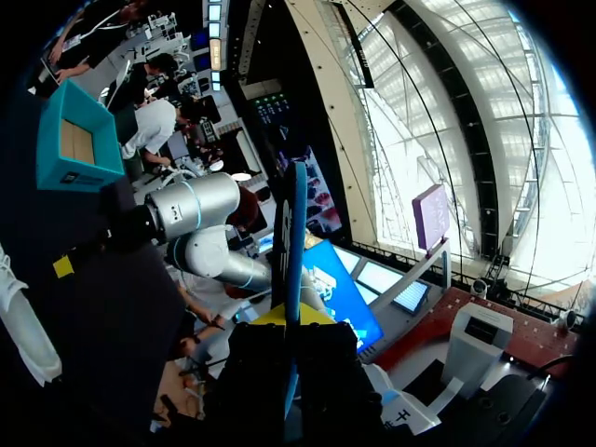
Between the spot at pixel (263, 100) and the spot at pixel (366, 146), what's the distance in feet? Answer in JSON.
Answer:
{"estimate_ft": 13.8}
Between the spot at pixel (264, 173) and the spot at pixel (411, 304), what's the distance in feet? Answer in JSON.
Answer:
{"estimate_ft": 22.1}
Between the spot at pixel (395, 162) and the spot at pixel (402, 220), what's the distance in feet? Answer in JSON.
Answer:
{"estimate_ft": 5.5}
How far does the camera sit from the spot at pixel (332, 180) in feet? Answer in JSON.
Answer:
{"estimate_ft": 21.9}
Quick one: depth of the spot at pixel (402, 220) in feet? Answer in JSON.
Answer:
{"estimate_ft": 17.0}
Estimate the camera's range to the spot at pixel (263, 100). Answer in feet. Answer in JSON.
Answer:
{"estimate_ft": 20.6}
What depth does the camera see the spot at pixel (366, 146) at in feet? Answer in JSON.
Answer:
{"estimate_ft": 18.7}
